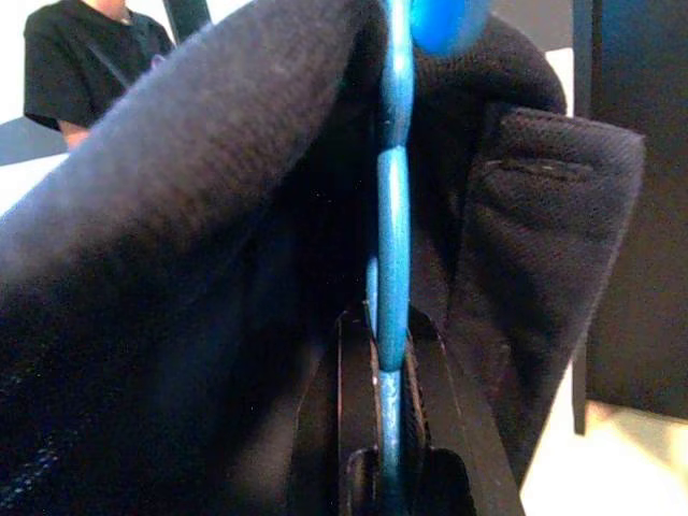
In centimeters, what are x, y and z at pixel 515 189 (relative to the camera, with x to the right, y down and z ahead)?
(3.9, -1.4, 9.7)

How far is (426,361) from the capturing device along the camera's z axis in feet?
0.255

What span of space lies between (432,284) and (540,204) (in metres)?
0.033

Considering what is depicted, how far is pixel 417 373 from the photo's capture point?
7.6cm

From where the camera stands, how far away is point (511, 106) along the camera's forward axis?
91mm

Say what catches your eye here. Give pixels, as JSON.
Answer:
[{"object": "black shirt", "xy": [85, 48]}]

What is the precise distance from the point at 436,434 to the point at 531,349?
4.7 cm

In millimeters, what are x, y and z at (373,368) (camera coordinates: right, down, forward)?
(5, 21, 78)

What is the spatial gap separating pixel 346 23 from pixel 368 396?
6.1cm

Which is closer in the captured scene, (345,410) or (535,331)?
(345,410)

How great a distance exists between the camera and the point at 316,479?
6.3 cm

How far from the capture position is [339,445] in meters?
0.066

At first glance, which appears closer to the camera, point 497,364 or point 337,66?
point 337,66

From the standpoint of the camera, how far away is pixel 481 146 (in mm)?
99

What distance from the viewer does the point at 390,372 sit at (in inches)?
3.11

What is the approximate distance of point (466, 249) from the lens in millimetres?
102

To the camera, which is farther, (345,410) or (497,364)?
(497,364)
